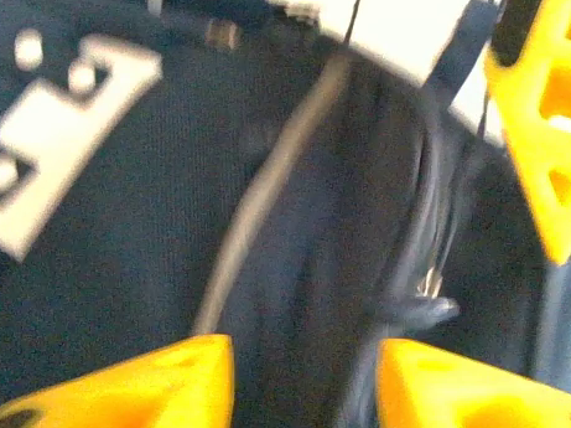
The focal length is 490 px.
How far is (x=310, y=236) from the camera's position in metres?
0.195

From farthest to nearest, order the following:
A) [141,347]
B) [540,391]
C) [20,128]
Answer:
[20,128] → [141,347] → [540,391]

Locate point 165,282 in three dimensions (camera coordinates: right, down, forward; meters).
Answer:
(-0.047, 0.027, 0.196)

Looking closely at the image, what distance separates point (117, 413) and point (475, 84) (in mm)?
311

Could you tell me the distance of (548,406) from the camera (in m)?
0.067

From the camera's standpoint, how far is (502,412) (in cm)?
7.3

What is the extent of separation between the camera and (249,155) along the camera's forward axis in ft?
0.698

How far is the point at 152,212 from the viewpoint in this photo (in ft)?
0.675

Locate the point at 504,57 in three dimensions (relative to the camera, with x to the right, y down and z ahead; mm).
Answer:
(38, -27, 82)

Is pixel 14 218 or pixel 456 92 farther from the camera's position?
pixel 456 92

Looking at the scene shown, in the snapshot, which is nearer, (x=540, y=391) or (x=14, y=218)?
(x=540, y=391)

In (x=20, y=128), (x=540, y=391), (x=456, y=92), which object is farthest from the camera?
(x=456, y=92)

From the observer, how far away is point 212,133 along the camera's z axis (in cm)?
21.8

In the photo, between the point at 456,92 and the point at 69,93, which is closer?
the point at 69,93

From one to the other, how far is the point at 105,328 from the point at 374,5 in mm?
295

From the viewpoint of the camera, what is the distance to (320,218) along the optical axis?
19.7 centimetres

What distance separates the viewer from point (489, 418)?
74mm

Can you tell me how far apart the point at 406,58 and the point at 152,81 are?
18.4 centimetres

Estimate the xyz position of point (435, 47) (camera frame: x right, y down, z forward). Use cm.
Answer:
(10.6, -11.7, 33.7)

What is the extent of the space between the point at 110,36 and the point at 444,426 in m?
0.252

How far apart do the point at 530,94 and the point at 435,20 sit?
0.993ft

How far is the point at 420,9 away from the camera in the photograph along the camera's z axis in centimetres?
35.4

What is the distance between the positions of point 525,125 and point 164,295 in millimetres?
150
